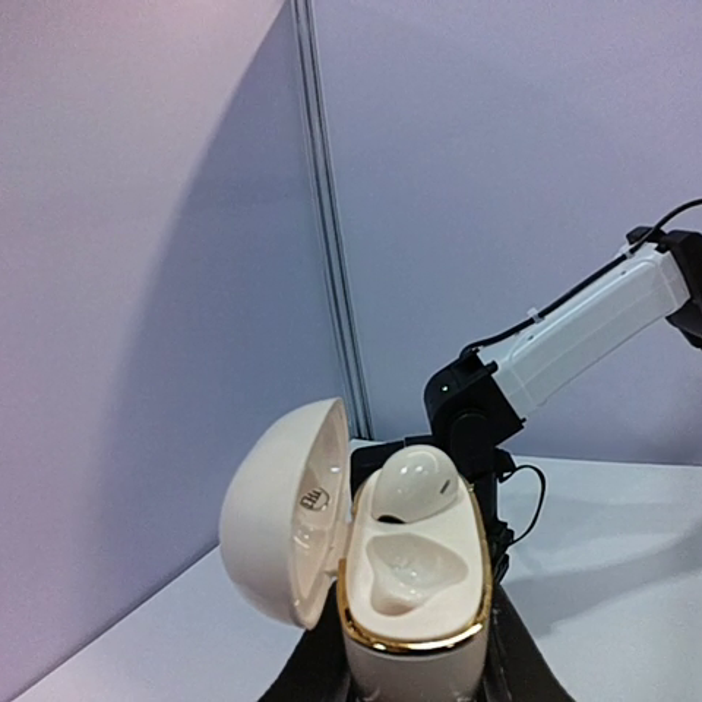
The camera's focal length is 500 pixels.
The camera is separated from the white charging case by 2.7 in.
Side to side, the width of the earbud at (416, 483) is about 0.6 in.
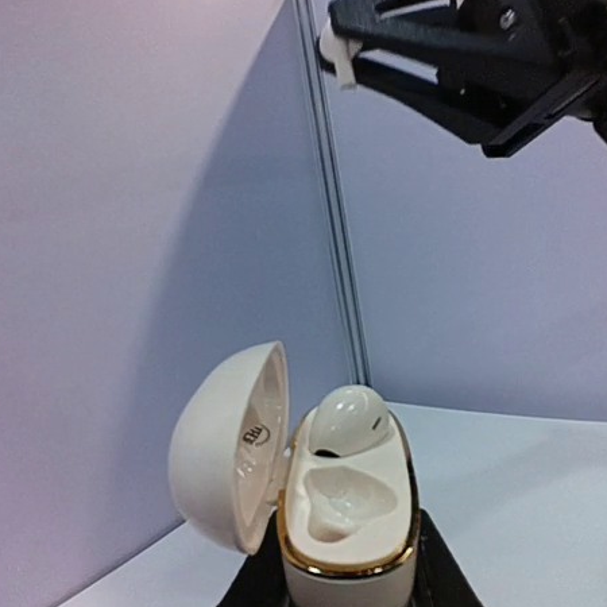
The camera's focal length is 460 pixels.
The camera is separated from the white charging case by 2.6 in.
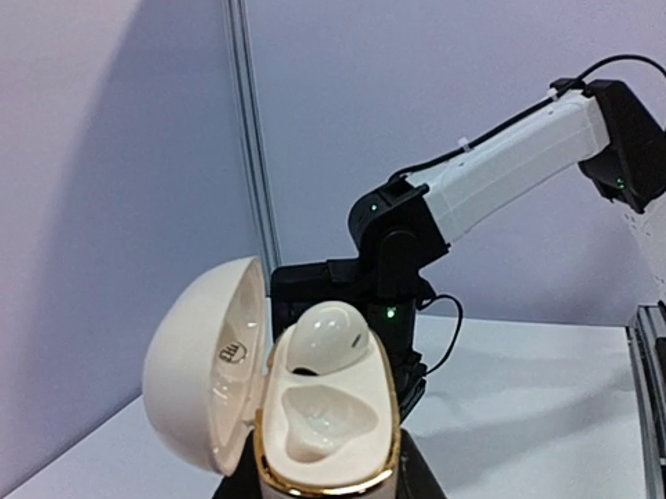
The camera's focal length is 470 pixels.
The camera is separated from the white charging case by 2.7 in.
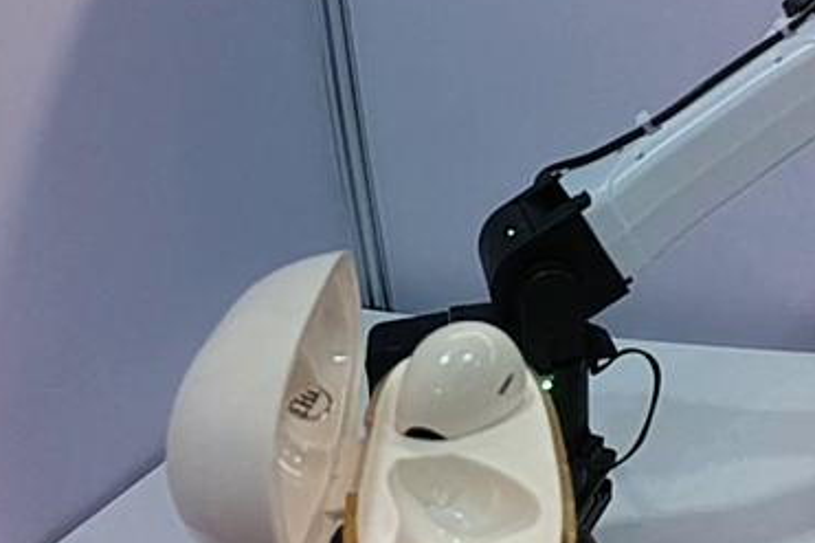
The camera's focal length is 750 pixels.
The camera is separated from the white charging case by 2.7 in.
